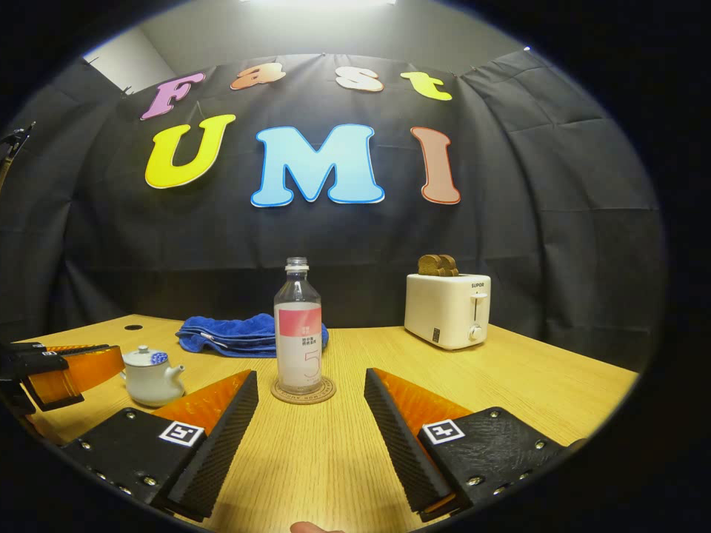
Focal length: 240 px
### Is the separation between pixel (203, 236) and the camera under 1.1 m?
yes

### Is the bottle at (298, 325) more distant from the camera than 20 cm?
yes

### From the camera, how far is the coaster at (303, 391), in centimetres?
Estimated at 25.5 cm.

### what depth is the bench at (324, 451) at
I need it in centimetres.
The camera is 15.2 cm from the bench at (324, 451).

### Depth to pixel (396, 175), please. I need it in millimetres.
It's about 628 mm away.

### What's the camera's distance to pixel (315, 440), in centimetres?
16.9 cm.

